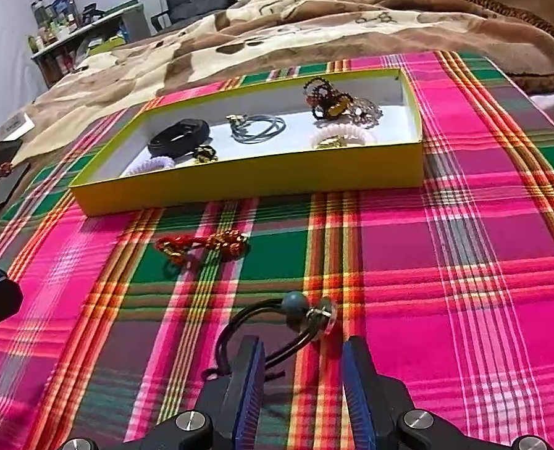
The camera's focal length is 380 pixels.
Q1. Which has the larger depth value, pixel x=0, y=358 or pixel x=330, y=446?
A1. Pixel x=0, y=358.

Q2. Determine whether the yellow box near x=254, y=184 is positioned at a distance of less than 180 mm from the camera. True or false?
A2. False.

Q3. Estimate depth: pixel x=173, y=38. In millimetres, please.
A3. 1285 mm.

Q4. How far does the camera sit from pixel x=26, y=46, in millimetres?
A4. 1963 mm.

Q5. Please report the distance between the lens and pixel x=170, y=323. In millimetres, please.
A5. 196 mm.

Q6. Is it more than 400 mm from the camera to pixel x=391, y=29? True or false?
A6. True.

Q7. how far away is pixel x=60, y=37 from the camera in this shot
In millimetres, please.
A7. 2087 mm.

